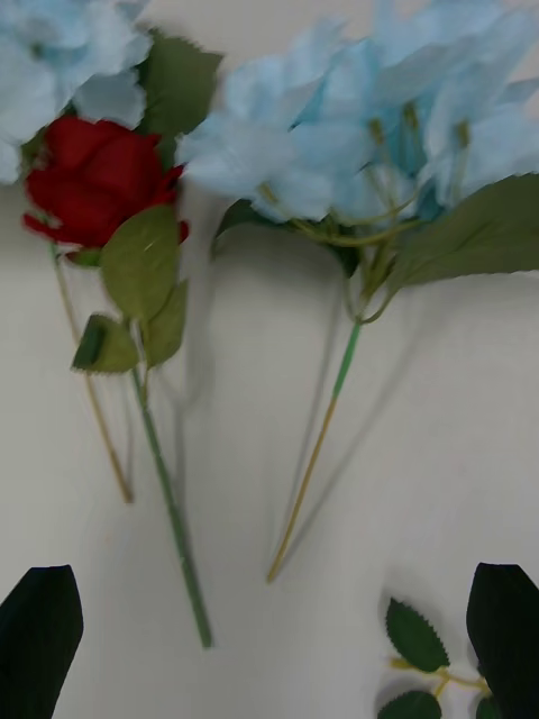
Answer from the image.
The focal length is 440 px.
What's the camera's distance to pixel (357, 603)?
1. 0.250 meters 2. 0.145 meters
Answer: 1.
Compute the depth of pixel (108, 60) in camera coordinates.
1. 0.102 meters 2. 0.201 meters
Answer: 2.
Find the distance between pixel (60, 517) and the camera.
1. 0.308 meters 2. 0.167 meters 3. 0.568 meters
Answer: 1.
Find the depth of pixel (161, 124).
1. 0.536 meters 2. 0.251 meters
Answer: 2.
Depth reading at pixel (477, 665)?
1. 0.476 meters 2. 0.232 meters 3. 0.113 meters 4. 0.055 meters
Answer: 2.
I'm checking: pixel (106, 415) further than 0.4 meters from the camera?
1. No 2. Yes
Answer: 1.
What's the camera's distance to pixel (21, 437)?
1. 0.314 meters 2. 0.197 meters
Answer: 1.
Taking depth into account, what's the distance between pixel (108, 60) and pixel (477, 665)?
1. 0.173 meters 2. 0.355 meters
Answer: 2.
